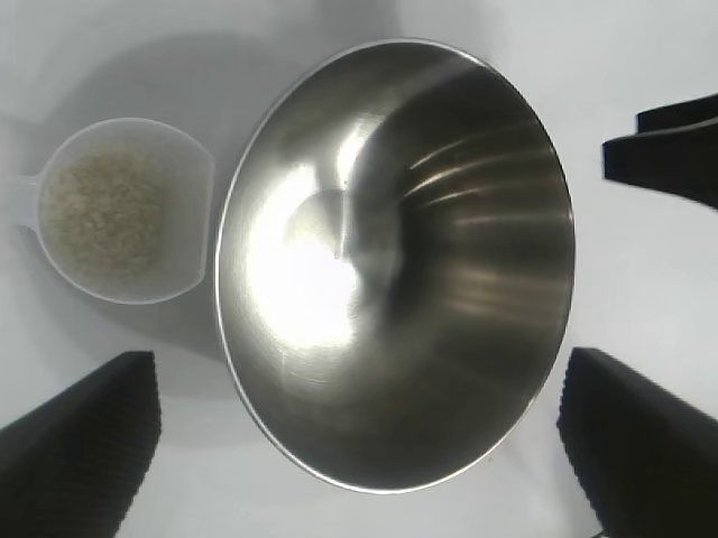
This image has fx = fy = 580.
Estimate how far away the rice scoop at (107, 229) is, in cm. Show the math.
True size ~ 8.5 cm
Edges: (107, 120), (107, 300)
Size in pixels = 300 - 120 = 180 px
Distance = focal length * true size / size in pixels = 580 * 8.5 / 180 = 27.4 cm
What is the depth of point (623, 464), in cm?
10.0
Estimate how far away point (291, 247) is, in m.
0.334
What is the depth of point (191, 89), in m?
0.311
